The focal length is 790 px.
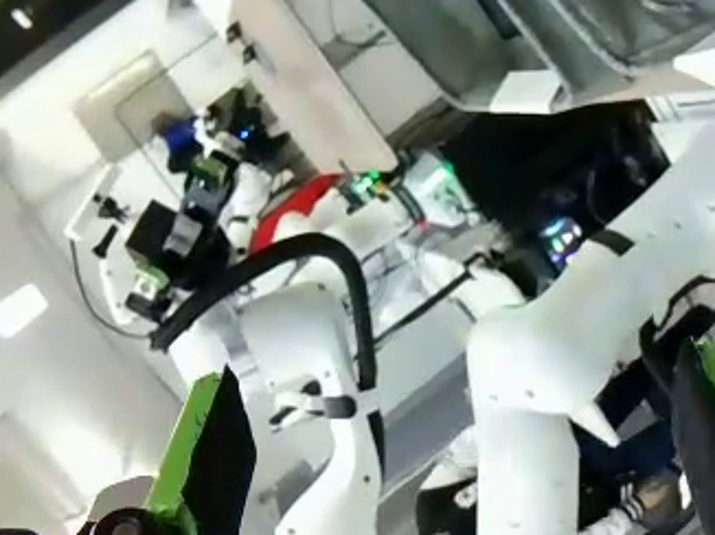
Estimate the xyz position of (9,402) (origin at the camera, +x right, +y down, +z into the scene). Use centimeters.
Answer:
(-159.8, 63.7, 342.9)

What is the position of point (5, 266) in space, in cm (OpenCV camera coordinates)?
(-209.2, 2.5, 446.3)

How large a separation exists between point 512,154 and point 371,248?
41.0 centimetres

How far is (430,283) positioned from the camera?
2296mm

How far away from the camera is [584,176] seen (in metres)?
2.161

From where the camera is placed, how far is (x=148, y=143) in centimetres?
559.0

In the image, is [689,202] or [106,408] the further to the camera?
[106,408]

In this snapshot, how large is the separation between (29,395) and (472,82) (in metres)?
3.409

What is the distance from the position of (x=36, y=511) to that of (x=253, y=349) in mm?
2644

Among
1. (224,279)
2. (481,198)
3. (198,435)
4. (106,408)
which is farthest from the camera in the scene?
(106,408)

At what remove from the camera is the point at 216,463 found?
0.429ft

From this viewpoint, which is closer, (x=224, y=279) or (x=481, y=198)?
(x=224, y=279)

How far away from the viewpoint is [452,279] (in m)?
2.196

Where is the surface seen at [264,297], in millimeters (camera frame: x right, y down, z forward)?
(-96, 31, 822)

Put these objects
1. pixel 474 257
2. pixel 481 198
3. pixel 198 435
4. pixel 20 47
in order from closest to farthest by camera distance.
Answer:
pixel 198 435, pixel 481 198, pixel 474 257, pixel 20 47

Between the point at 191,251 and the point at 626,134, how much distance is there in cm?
165.5

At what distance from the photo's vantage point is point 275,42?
200.7cm

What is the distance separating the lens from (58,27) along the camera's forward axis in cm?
533.6

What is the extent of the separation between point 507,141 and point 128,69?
426.0 cm

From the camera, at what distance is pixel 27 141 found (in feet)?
17.833

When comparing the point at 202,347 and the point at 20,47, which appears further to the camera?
the point at 20,47

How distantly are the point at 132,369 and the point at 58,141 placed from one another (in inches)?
67.37

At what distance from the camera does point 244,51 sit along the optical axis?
2.229m
